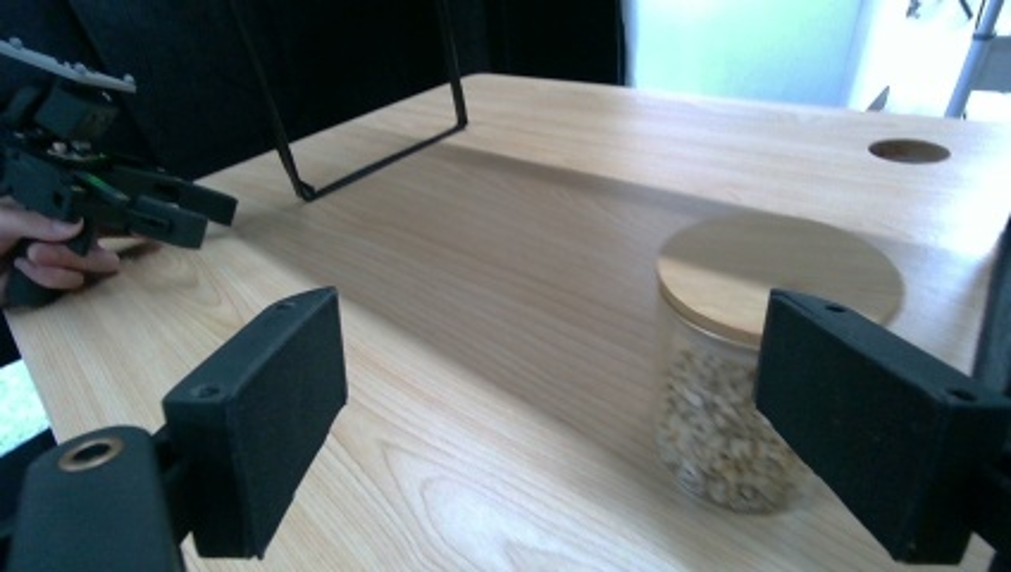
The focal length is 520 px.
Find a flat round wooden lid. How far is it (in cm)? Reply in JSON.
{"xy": [778, 272], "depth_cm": 15.5}
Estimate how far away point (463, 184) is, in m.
0.44
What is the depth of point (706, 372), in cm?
15.4
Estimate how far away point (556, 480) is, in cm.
20.1
